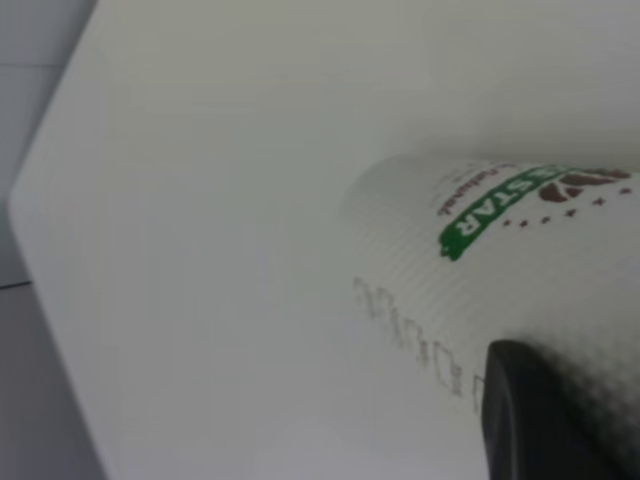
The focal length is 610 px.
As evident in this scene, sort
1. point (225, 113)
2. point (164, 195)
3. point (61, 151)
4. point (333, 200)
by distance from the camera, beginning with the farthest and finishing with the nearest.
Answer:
point (61, 151) → point (164, 195) → point (225, 113) → point (333, 200)

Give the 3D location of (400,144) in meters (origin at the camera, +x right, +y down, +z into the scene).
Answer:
(0.030, -0.042, 0.250)

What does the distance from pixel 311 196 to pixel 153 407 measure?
242 mm

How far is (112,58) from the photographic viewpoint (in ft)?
1.30

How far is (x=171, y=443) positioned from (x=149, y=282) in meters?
0.12

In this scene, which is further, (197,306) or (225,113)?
(197,306)

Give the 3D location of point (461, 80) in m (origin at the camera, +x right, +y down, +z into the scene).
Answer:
(0.049, -0.061, 0.225)

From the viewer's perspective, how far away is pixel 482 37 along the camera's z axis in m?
0.22

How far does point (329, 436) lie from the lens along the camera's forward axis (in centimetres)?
31.7

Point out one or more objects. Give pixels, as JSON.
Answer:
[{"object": "cup", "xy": [500, 259]}]

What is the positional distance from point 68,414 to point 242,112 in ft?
1.56

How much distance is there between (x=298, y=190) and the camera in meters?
0.30

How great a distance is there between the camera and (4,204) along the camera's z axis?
1.938ft

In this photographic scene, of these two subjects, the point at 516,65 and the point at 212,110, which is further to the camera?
the point at 212,110

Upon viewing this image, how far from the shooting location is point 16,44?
444 mm

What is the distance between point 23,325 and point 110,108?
34.8 cm

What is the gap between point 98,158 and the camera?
435mm

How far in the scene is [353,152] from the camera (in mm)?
268
